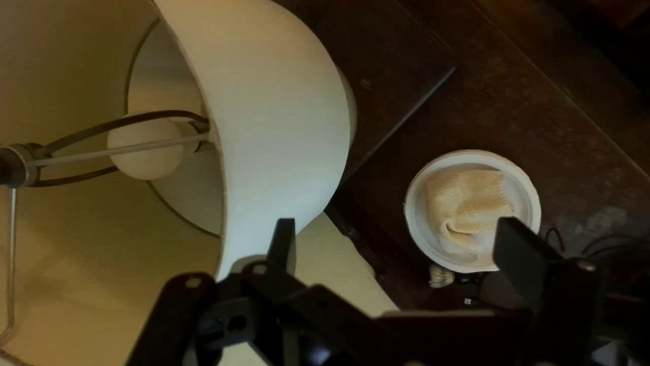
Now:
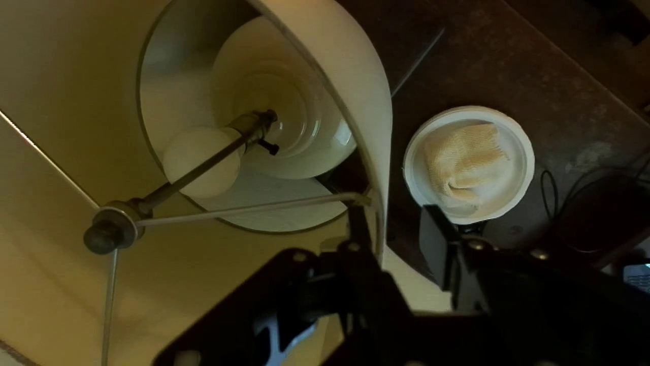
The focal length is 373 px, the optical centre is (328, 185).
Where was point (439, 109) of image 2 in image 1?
[447, 149]
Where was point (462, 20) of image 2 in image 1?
[479, 65]
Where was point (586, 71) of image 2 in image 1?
[603, 131]
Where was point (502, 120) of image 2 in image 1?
[510, 168]
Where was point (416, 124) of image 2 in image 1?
[423, 161]
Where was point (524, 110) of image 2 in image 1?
[535, 162]
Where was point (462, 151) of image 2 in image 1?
[465, 194]
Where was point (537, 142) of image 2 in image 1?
[546, 197]
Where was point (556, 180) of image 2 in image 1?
[564, 240]
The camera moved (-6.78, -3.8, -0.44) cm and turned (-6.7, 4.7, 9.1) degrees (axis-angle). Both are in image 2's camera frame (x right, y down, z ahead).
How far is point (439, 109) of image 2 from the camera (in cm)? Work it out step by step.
Match in image 1: (447, 149)
Lens distortion: small
Without the rotation = (447, 149) rotated by (6.7, -4.7, -9.1) degrees = (406, 90)
Shift in x = 406 - 439 = -33 px
Pixels from centre = 406 - 328 = 78 px
Depth = (focal length * move right - pixels from centre * move ahead) / shift = (373 * (-6.78) - 78 * (-0.44)) / (-33) = (-2528.94 - (-34.32)) / (-33) = -2494.62 / (-33) = 75.6 cm
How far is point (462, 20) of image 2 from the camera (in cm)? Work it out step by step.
Match in image 1: (479, 65)
Lens distortion: small
Without the rotation = (479, 65) rotated by (6.7, -4.7, -9.1) degrees = (426, -2)
Shift in x = 426 - 462 = -36 px
Pixels from centre = 426 - 328 = 98 px
Depth = (focal length * move right - pixels from centre * move ahead) / shift = (373 * (-6.78) - 98 * (-0.44)) / (-36) = (-2528.94 - (-43.12)) / (-36) = -2485.82 / (-36) = 69.1 cm
